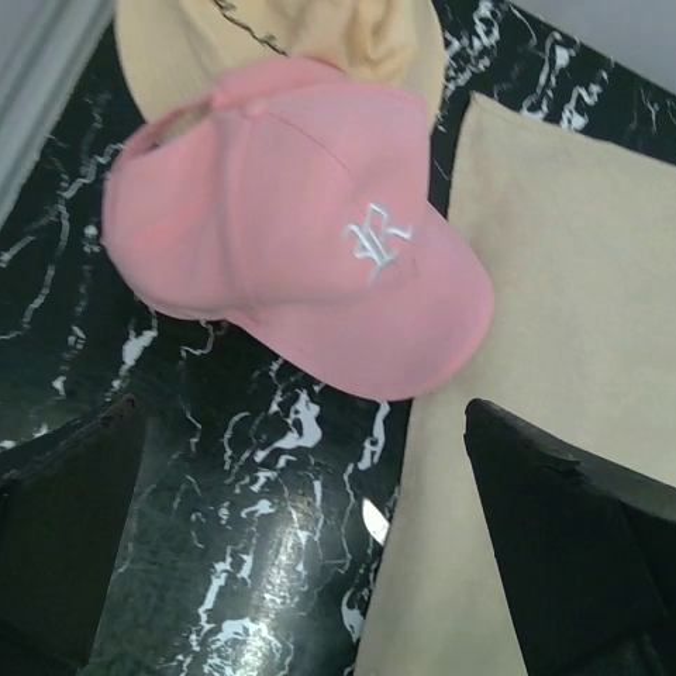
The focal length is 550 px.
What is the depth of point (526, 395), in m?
0.428
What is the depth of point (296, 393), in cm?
38.6
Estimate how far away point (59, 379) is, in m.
0.352
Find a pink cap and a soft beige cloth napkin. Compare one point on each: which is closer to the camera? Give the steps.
Pink cap: at (283, 221), depth ≈ 28.9 cm
Soft beige cloth napkin: at (621, 257), depth ≈ 46.9 cm
Comparison: 28.9 < 46.9
Closer to the camera: pink cap
